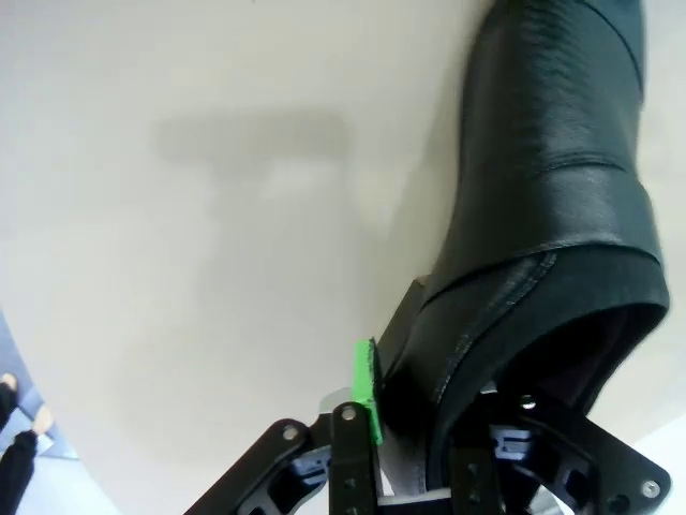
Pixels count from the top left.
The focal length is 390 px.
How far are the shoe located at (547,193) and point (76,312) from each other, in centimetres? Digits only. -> 20.7
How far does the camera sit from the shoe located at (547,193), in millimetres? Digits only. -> 102
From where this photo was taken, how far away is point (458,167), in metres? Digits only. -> 0.163
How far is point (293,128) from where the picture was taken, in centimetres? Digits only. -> 14.8
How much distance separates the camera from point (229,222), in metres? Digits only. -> 0.158
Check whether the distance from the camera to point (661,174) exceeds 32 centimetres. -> no
